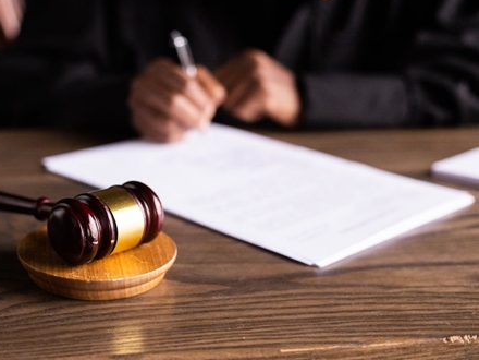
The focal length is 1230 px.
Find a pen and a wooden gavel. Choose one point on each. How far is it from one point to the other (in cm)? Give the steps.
Pen: pixel (183, 52), depth ~ 124.5 cm
Wooden gavel: pixel (71, 216), depth ~ 81.4 cm
Gap in the image plane ~ 15.9 cm
Depth gap = 124.5 - 81.4 = 43.1 cm
Straight-line distance = sqrt(gap in the image plane**2 + depth gap**2) = sqrt(15.9**2 + 43.1**2) = 45.9 cm
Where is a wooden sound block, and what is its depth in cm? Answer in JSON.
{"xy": [98, 271], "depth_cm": 81.9}
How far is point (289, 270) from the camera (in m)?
0.867
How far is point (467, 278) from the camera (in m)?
0.856
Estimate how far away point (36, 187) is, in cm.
104.4
